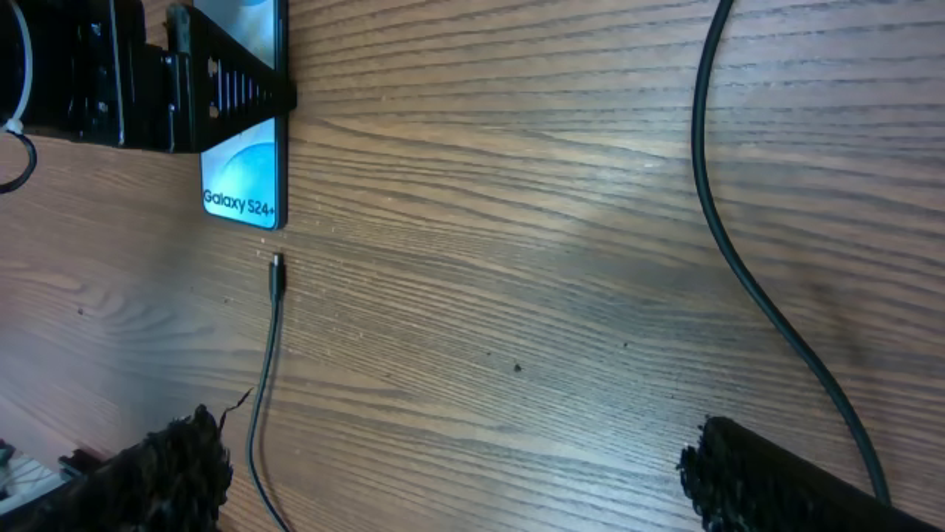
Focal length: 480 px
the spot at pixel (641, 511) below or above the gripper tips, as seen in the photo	below
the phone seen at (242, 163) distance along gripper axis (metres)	0.24
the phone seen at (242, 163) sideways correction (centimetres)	15 to the left
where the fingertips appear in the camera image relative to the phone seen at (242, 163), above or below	below
